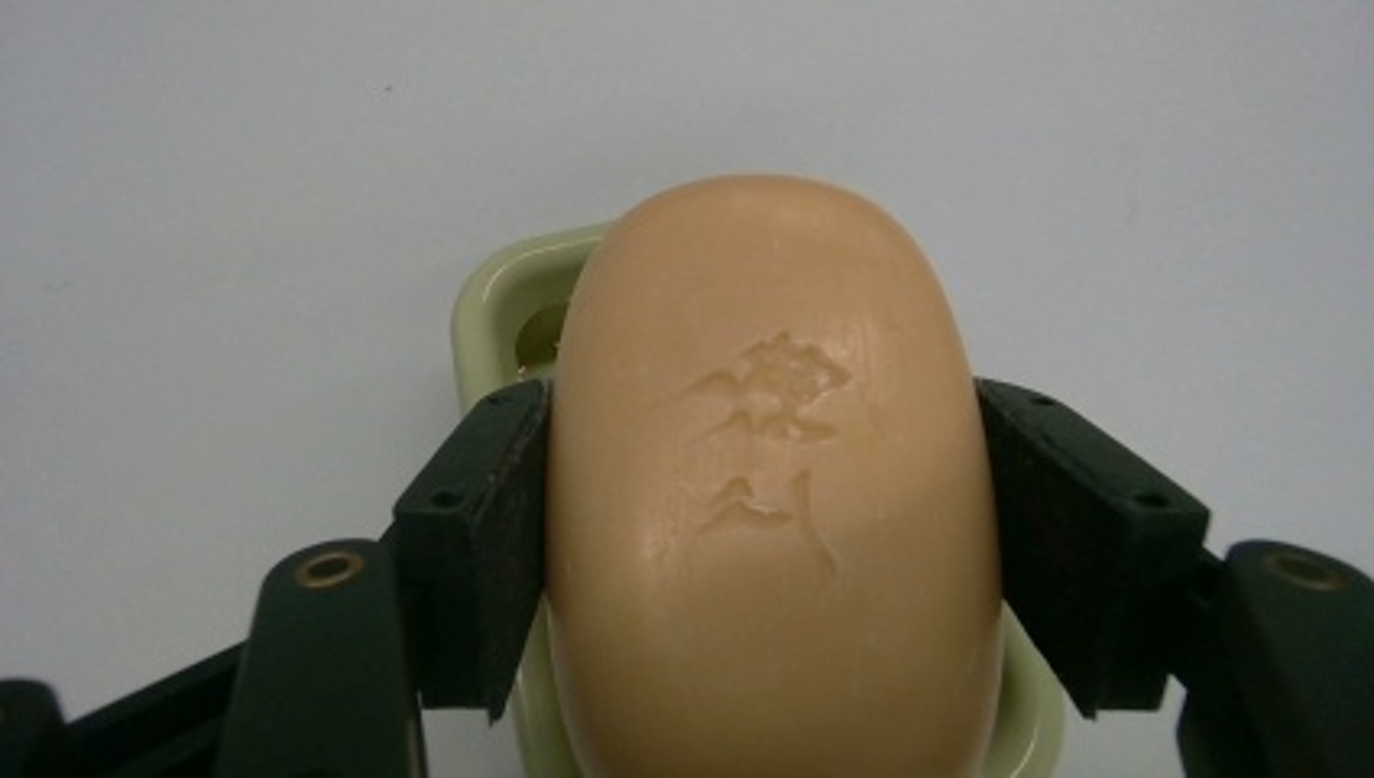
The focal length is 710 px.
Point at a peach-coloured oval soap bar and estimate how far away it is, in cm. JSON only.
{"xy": [776, 591], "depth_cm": 7.3}
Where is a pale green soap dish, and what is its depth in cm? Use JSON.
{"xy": [516, 290], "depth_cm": 14.2}
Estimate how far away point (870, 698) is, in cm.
7.1
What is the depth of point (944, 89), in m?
0.208
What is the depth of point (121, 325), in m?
0.171
